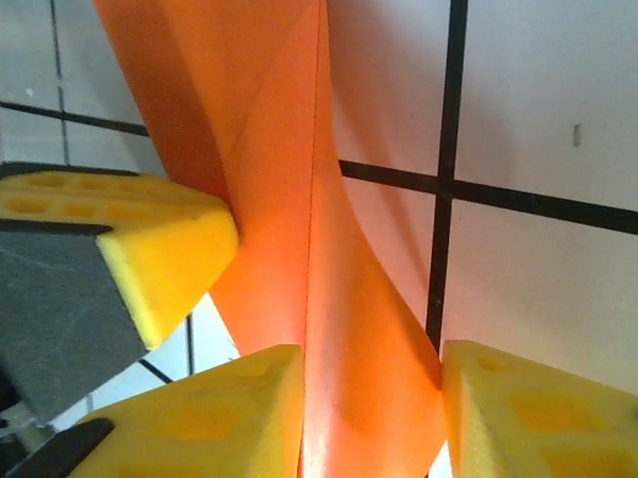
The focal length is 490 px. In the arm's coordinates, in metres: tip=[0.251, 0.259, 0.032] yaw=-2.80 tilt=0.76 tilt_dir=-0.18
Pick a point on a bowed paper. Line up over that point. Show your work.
Bowed paper: at (214, 49)
Spot straight below the gripper: (412, 342)
Gap right in the image ≈ -0.070 m
Gap up in the image ≈ 0.071 m
Image right, in the arm's axes = (cos(yaw), sin(yaw)) = (cos(-2.80), sin(-2.80)) = (-0.942, -0.335)
Image up, in the arm's axes = (-sin(yaw), cos(yaw)) = (0.335, -0.942)
Move = gap right · image right + gap up · image up = -0.070 · (-0.942, -0.335) + 0.071 · (0.335, -0.942) = (0.090, -0.043) m
Goal = tip + move = (0.251, 0.259) + (0.090, -0.043) = (0.341, 0.216) m
Distance to move = √(0.090² + (-0.043)²) = 0.100 m
Lined up before the move (within 0.02 m)? 0.100 ≥ 0.02, so no
